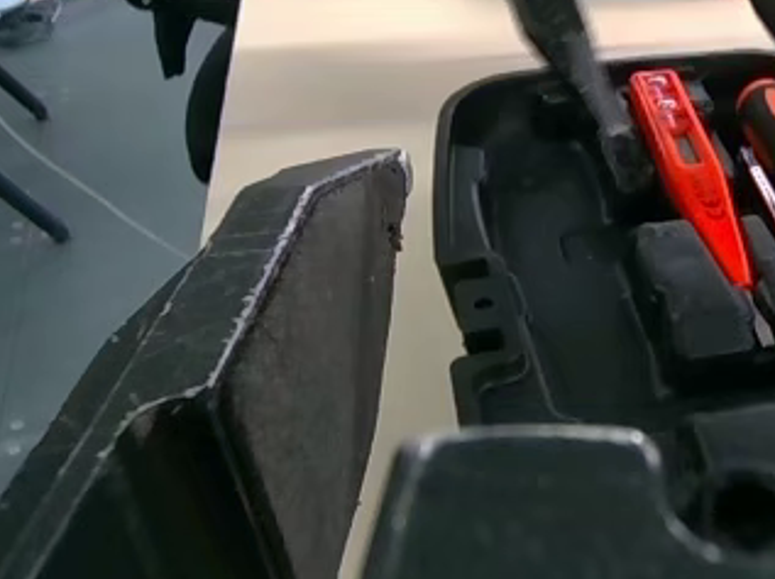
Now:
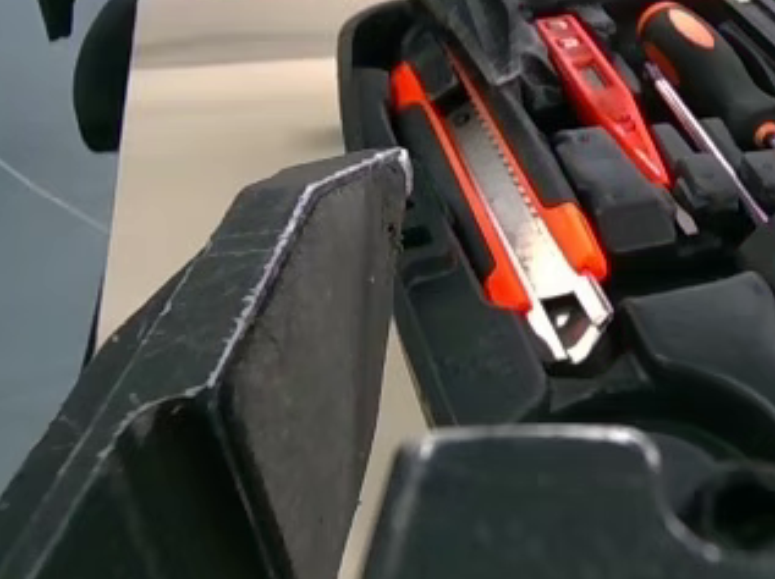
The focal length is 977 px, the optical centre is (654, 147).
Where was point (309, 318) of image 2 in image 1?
on the gripper
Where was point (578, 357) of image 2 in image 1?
hidden
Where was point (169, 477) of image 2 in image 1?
on the gripper
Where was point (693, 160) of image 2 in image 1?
out of view
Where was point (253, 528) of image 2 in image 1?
on the gripper
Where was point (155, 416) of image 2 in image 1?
on the gripper
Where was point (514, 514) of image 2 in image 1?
on the gripper
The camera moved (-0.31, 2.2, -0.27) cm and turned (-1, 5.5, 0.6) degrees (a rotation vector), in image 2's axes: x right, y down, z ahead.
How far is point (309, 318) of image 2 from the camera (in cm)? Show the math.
Same point in image 1: it moves with the camera, so can't triangulate
Depth by eye ~ 7.2 cm
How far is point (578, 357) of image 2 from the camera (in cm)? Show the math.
Same point in image 1: hidden, so can't triangulate
Depth by eye ~ 20.2 cm
